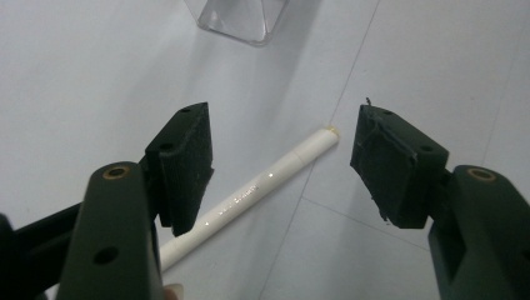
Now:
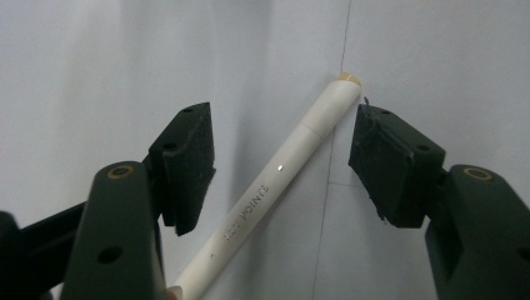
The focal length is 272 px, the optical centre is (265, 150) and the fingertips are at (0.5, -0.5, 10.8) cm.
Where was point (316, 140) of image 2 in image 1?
[300, 164]
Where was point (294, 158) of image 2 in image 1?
[281, 171]
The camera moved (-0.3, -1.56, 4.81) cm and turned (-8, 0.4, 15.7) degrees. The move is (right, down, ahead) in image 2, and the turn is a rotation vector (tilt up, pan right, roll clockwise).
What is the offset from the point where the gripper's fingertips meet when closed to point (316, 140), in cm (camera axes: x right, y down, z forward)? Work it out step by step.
In image 1: (300, 164)
Lens distortion: small
With the camera's turn undone = (300, 164) rotated by (8, -0.4, -15.7) degrees = (296, 117)
Disparity in y = 117 - 140 = -23 px
Pixels from centre = 117 - 150 = -33 px
Depth = (focal length × move down - pixels from centre × move ahead) / disparity = (272 × (-1.56) - (-33) × 4.81) / (-23) = (-424.32 - (-158.73)) / (-23) = -265.59 / (-23) = 11.5 cm
Right of the camera = (x - centre x) × depth / focal length = (316 - 265) × 11.5 / 272 = 2.2 cm
Down from the camera = (y - centre y) × depth / focal length = (140 - 150) × 11.5 / 272 = -0.4 cm
Offset = (right, down, depth) - fingertips = (2.2, -0.4, 11.5) - (0.5, -0.5, 10.8) = (1.7, 0.1, 0.7) cm
Between the fingers? maybe
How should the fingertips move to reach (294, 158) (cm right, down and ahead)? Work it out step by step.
In image 1: (281, 171)
Lens distortion: small
With the camera's turn undone = (281, 171) rotated by (8, -0.4, -15.7) degrees = (279, 129)
Disparity in y = 129 - 158 = -29 px
Pixels from centre = 129 - 150 = -21 px
Depth = (focal length × move down - pixels from centre × move ahead) / disparity = (272 × (-1.56) - (-21) × 4.81) / (-29) = (-424.32 - (-101.01)) / (-29) = -323.31 / (-29) = 11.1 cm
Right of the camera = (x - centre x) × depth / focal length = (294 - 265) × 11.1 / 272 = 1.2 cm
Down from the camera = (y - centre y) × depth / focal length = (158 - 150) × 11.1 / 272 = 0.3 cm
Offset = (right, down, depth) - fingertips = (1.2, 0.3, 11.1) - (0.5, -0.5, 10.8) = (0.7, 0.8, 0.3) cm
Between the fingers? yes
